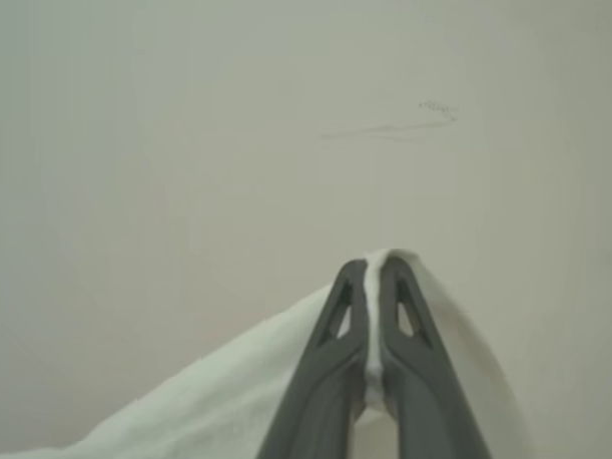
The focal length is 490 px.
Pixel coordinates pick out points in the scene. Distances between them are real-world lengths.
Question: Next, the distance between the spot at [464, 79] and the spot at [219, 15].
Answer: 19.8 centimetres.

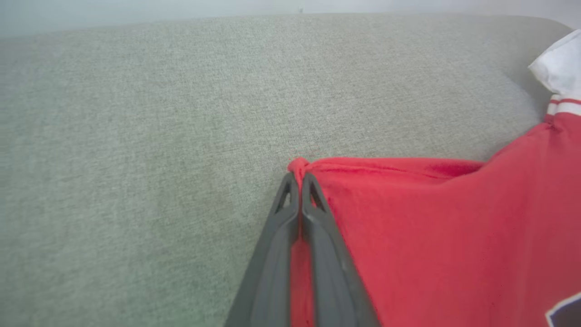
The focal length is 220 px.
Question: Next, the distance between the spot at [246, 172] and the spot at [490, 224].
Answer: 13.5 centimetres.

